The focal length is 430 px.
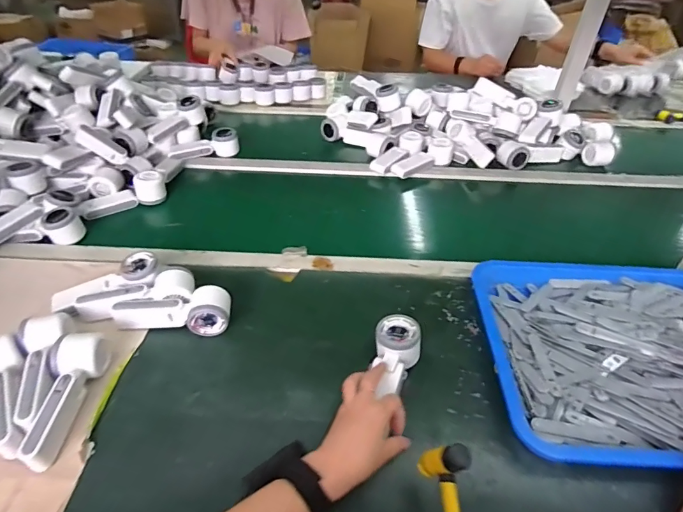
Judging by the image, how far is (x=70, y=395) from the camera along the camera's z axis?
505 mm

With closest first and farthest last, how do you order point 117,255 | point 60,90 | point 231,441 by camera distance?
point 231,441 < point 117,255 < point 60,90

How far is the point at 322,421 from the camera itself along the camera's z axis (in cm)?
54.3

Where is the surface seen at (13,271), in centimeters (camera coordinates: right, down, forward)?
(-52.3, 2.4, 67.1)

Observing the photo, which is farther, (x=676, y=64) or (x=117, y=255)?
(x=676, y=64)

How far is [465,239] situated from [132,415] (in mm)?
1409

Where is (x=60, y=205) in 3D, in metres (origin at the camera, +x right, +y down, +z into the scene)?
(-0.499, -0.090, 0.751)

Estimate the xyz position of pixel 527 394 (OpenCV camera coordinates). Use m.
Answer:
(0.228, 0.170, 0.541)

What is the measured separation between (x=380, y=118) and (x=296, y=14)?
83.3 cm

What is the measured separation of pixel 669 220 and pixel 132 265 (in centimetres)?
160.0

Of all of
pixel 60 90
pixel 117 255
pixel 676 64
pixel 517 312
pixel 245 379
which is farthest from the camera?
pixel 676 64

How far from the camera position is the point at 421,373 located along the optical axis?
0.583 m

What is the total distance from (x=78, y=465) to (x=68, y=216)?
1.415 ft

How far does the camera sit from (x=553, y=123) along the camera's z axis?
1.084m

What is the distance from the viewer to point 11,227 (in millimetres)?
709

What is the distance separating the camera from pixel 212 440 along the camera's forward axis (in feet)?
1.649

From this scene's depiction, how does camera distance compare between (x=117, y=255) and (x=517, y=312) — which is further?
(x=117, y=255)

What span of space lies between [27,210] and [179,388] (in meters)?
0.464

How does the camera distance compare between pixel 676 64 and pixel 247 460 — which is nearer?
pixel 247 460

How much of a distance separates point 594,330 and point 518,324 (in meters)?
0.096

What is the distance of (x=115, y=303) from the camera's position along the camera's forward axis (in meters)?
0.603

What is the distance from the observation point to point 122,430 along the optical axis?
499mm

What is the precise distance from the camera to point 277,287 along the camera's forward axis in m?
0.690
